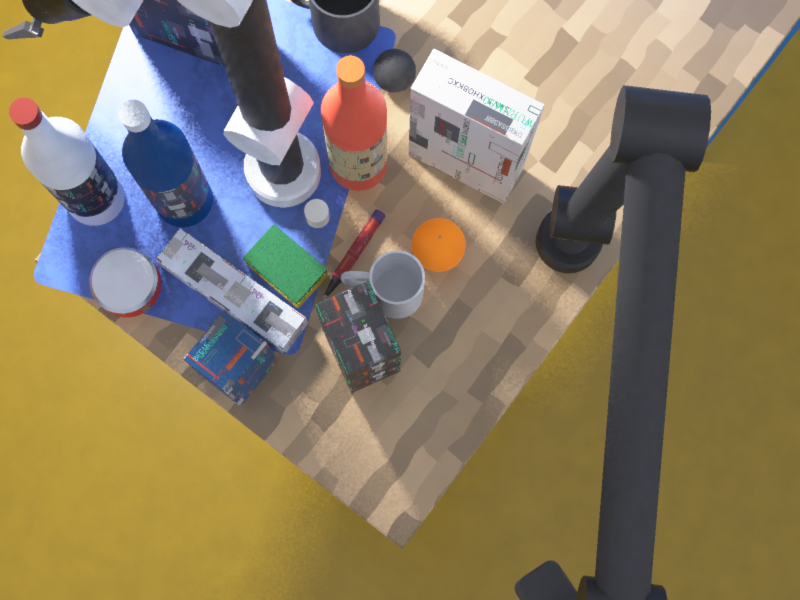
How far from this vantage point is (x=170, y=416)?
7.708ft

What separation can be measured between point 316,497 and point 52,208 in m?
0.828

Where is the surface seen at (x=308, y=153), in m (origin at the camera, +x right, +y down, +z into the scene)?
(-0.117, -0.188, 1.478)

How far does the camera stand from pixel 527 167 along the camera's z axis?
1513 millimetres

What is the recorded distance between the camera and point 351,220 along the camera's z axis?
1496 mm

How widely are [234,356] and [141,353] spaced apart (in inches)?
43.26

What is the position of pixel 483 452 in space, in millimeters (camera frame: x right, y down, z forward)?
(169, 309, 2338)

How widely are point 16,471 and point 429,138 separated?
4.362ft

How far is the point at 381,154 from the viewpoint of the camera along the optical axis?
1.415m

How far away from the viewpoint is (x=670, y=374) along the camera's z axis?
2.374 m

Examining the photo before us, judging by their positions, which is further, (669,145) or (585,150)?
(585,150)

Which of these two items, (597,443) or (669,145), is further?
(597,443)

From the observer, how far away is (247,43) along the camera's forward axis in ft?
3.493

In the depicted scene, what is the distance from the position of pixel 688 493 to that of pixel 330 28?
1.305 meters

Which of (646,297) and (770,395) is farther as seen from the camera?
(770,395)

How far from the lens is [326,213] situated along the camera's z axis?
1.469m

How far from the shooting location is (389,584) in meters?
2.281
